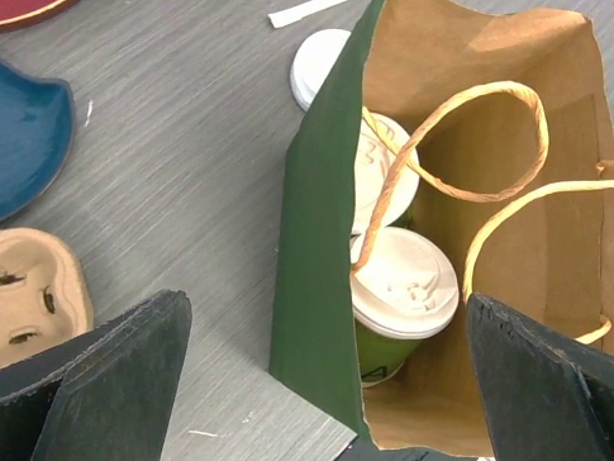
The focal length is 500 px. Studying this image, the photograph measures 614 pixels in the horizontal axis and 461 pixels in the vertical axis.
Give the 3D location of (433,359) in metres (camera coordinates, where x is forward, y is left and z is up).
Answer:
(0.353, -0.092, -0.093)

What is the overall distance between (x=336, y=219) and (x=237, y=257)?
245 millimetres

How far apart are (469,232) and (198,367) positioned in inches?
9.97

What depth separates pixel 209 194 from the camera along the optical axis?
457 mm

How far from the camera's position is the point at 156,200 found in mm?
446

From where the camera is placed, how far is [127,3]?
1.540 feet

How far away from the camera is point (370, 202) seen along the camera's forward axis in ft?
1.128

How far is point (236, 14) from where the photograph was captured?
0.490 m

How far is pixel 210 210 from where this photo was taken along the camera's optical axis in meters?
0.455

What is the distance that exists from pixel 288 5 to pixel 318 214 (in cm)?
32.1

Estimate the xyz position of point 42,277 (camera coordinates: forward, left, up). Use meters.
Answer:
(0.388, 0.201, -0.036)

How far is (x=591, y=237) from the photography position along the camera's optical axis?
0.790 feet

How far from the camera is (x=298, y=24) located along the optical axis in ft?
1.645

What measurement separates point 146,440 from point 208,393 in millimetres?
329

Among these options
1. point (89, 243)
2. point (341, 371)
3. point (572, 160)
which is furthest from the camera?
point (89, 243)

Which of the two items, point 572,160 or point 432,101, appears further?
point 432,101

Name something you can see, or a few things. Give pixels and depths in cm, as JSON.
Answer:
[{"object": "open green paper bag", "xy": [312, 250], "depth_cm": 27.9}, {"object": "green paper cup", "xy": [403, 294], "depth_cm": 32.8}]

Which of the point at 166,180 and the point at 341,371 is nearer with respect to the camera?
the point at 341,371
